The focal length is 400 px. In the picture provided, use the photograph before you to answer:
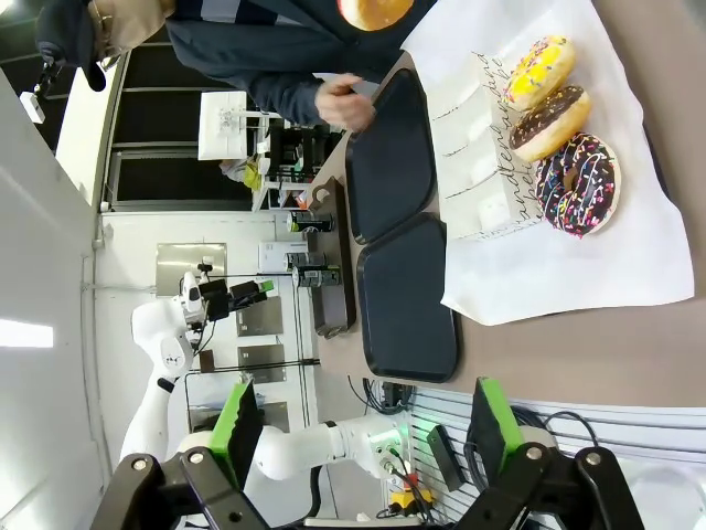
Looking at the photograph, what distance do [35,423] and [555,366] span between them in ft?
10.017

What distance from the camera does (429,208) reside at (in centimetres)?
57.5

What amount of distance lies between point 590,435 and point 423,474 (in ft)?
1.815

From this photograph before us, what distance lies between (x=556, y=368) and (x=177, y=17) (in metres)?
0.787

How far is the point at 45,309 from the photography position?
2.416m

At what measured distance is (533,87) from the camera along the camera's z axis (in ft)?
0.901

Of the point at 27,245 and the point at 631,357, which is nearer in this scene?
the point at 631,357

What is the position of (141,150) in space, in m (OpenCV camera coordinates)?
(-2.103, -1.298, 3.622)

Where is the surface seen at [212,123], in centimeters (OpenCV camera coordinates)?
(-85.4, -97.8, 233.1)

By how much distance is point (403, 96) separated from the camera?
611 millimetres

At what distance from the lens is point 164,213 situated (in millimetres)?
3667

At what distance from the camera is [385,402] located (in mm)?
969

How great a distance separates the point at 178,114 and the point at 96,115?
34.99 inches

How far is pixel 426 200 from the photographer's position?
57.7 centimetres

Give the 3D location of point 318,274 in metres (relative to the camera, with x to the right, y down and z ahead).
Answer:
(-0.066, -0.007, 0.923)

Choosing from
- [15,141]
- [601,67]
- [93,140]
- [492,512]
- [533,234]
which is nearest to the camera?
[492,512]

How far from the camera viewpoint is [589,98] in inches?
9.92

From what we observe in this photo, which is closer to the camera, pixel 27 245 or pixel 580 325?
pixel 580 325

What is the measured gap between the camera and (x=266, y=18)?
1.874 ft

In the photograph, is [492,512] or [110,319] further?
[110,319]

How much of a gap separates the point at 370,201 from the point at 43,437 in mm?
2894

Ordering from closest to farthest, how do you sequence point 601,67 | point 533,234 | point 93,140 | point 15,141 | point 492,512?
1. point 492,512
2. point 601,67
3. point 533,234
4. point 15,141
5. point 93,140

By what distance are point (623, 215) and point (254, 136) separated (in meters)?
2.555
